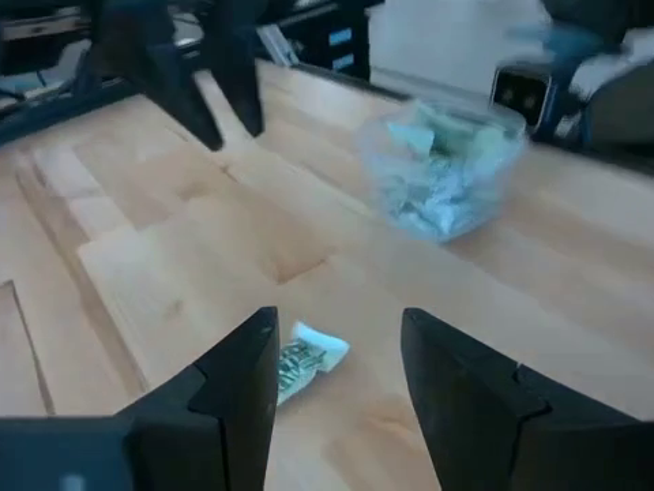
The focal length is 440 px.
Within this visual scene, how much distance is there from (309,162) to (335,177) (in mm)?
34

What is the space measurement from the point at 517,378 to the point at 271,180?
0.989ft

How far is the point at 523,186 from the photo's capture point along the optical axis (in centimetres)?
31.1

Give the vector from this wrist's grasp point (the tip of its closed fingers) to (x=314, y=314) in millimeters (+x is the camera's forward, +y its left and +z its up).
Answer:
(132, 11, -17)

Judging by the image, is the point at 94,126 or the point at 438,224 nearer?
the point at 438,224

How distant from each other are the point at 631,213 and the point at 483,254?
99 millimetres

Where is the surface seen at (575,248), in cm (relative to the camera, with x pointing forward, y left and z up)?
(25.9, -14.2, -0.2)

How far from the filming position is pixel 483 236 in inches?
10.87

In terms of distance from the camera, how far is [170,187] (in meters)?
0.36

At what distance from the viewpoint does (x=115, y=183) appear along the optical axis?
0.38 metres

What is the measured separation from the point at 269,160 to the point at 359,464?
267 mm

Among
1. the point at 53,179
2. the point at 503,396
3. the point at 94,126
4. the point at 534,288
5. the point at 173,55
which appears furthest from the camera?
the point at 94,126

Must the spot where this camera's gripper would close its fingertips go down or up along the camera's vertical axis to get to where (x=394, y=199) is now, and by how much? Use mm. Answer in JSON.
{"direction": "up", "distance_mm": 49}

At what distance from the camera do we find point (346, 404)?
0.20 meters

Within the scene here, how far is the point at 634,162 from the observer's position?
31.2 cm

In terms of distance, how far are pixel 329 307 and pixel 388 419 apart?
0.235 ft

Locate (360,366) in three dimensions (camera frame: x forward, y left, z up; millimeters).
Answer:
(213, -16, -58)

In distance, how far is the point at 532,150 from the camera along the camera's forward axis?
1.135 ft

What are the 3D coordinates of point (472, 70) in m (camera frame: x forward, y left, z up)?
(2.624, -0.843, 1.022)

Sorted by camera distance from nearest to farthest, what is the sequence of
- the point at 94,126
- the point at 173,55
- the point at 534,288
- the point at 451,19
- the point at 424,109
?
the point at 173,55
the point at 534,288
the point at 424,109
the point at 94,126
the point at 451,19

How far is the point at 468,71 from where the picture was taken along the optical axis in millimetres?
2630

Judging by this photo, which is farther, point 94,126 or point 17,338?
point 94,126

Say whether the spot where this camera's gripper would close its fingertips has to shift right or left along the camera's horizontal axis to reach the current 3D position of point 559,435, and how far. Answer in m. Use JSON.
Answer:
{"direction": "right", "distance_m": 0.023}

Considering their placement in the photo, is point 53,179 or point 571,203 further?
point 53,179

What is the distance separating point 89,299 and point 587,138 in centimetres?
37.1

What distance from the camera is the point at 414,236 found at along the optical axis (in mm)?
281

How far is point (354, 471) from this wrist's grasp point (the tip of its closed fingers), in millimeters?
96
